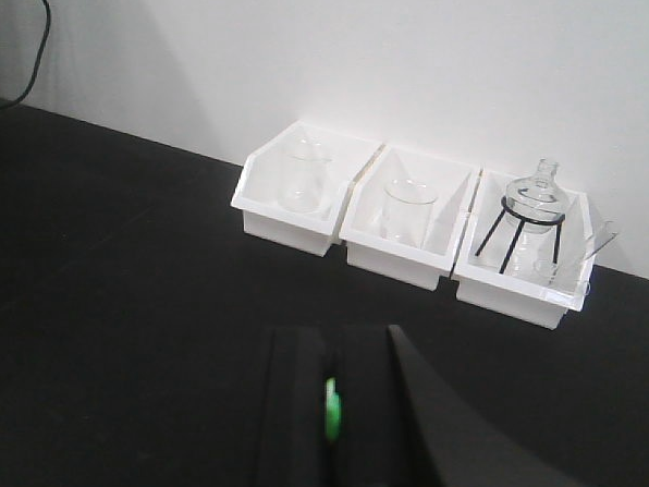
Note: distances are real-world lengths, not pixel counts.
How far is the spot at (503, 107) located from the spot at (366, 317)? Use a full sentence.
The vector from the spot at (503, 107) to the spot at (366, 317) has a length of 38.1 cm.
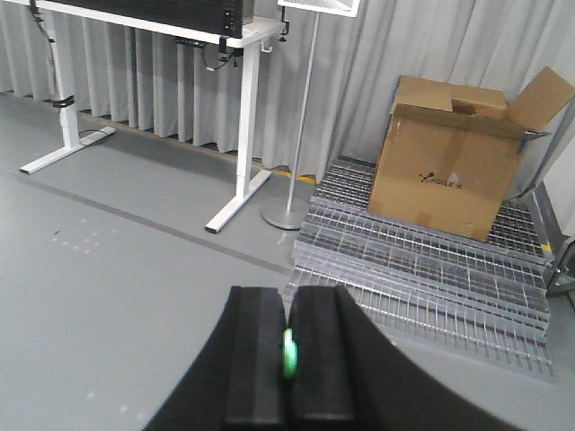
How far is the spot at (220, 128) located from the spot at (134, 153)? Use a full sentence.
The vector from the spot at (220, 128) to the spot at (134, 153) has a length of 50.4 cm.
